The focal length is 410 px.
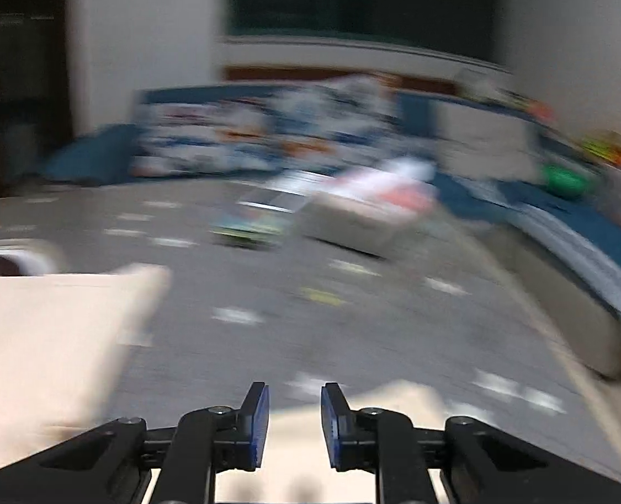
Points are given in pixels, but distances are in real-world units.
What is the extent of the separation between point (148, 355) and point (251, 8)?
2.802 metres

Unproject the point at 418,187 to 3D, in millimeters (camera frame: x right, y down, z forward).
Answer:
(128, -78, 472)

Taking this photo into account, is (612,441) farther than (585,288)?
No

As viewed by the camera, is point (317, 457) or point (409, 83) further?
point (409, 83)

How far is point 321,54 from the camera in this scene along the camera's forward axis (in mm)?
2396

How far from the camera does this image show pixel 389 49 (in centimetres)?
245.0

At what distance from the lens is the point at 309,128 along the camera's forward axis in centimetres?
192.4

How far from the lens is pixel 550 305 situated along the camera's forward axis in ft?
4.557

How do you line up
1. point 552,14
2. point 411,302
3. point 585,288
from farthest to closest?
point 552,14, point 585,288, point 411,302

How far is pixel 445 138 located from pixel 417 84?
49.7 cm

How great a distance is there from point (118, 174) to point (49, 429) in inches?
62.50

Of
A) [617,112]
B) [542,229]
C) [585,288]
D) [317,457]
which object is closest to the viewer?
[317,457]

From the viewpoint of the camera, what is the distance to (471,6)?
256.6 centimetres

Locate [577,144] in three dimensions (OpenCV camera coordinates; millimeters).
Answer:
(1537, -660, 1956)

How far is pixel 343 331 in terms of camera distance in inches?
11.93

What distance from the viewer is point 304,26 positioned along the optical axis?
8.375ft

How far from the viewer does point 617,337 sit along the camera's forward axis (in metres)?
1.046

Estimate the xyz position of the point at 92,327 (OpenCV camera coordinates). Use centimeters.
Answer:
(-16.4, 5.4, 27.5)

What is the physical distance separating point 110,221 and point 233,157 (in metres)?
1.411

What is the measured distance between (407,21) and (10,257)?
2.988m

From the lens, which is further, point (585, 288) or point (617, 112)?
point (617, 112)

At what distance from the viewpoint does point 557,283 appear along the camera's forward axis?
1.340 m

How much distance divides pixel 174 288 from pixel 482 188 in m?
1.755
